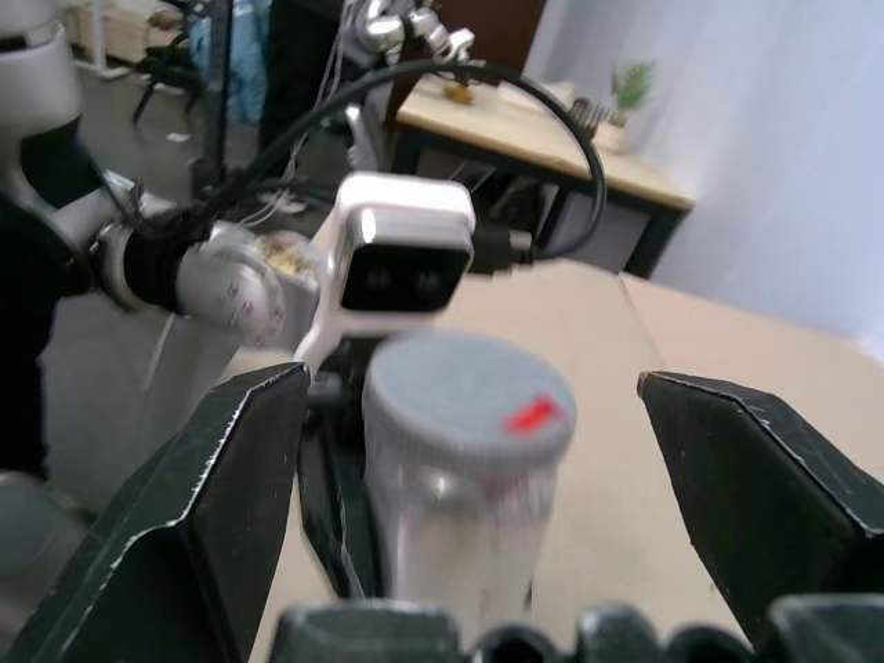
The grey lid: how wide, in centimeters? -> approximately 4.6 centimetres
